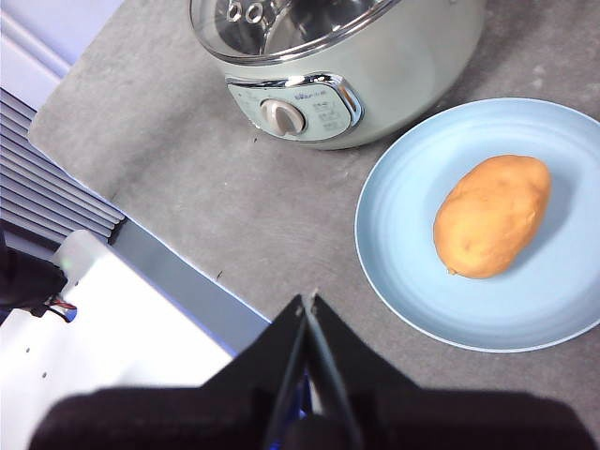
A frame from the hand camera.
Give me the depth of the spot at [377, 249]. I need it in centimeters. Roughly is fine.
Roughly 35 centimeters
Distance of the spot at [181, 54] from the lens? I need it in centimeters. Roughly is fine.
Roughly 61 centimeters
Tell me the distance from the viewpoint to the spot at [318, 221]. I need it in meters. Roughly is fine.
Roughly 0.40 meters
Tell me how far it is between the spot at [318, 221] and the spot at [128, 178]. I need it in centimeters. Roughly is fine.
Roughly 29 centimeters
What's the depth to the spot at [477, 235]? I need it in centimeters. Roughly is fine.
Roughly 28 centimeters
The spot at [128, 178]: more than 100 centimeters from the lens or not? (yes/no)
No
